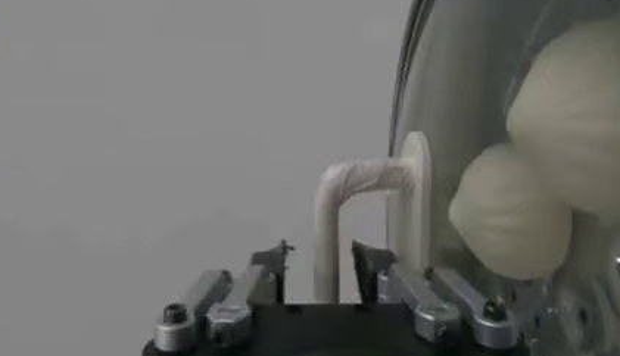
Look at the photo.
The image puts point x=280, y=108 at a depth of 537 mm.
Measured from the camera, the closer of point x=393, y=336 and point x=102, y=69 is point x=393, y=336.
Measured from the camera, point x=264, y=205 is 546 mm away.
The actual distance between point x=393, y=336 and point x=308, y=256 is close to 408 mm.
